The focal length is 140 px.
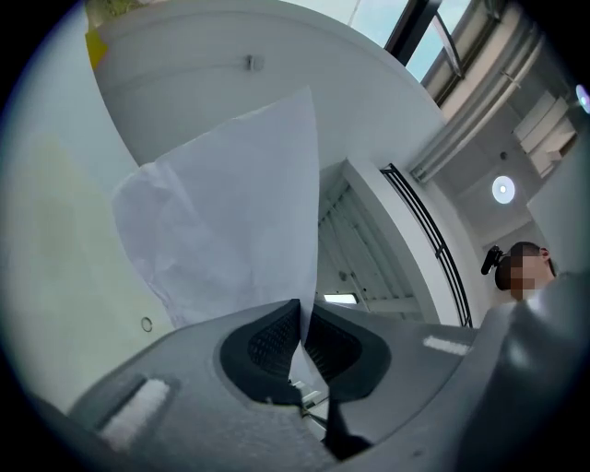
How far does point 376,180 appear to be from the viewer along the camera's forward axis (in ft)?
5.056

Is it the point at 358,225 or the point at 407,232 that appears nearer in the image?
the point at 407,232

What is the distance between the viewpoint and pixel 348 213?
7.177 ft

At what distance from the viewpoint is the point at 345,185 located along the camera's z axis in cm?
187.3

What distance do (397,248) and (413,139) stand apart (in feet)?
5.086

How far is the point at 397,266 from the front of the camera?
1549 millimetres

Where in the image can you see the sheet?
(230, 213)

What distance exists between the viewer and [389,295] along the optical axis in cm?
171.9

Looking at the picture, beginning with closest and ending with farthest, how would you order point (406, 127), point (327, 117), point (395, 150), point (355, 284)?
point (327, 117) < point (406, 127) < point (395, 150) < point (355, 284)

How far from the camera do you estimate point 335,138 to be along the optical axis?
1.100 m

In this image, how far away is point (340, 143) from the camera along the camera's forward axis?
1.172 meters

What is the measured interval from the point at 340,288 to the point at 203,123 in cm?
322.0

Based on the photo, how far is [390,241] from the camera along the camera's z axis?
1.347 meters

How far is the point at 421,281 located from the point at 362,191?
117.5 centimetres

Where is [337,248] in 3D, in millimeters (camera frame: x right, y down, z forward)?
(787, 290, 2607)

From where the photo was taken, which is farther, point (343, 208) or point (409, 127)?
point (343, 208)

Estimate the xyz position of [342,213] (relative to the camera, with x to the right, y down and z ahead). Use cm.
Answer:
(77.5, -34.1, 229.4)

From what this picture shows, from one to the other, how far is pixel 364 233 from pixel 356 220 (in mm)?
240
